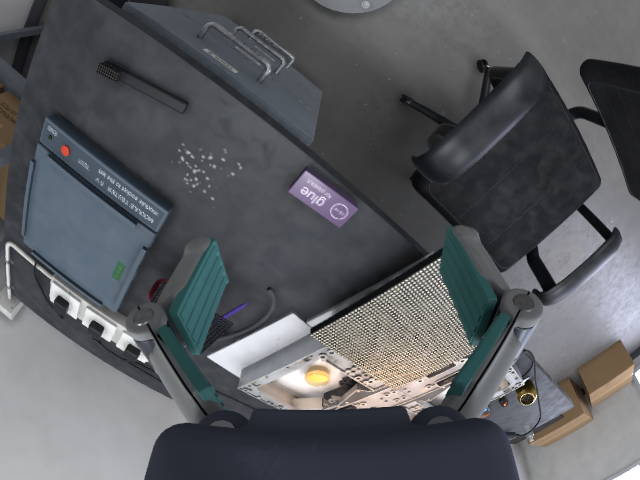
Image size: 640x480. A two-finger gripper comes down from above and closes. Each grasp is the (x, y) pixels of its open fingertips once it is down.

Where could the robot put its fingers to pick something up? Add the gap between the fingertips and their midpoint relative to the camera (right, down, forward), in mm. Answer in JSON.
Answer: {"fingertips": [[309, 210], [338, 179]], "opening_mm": 63, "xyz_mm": [5, -62, 440]}

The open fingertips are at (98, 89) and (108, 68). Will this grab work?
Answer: No

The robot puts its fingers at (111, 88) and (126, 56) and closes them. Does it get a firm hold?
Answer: Yes

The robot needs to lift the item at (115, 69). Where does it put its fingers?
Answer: [[138, 97], [148, 71]]

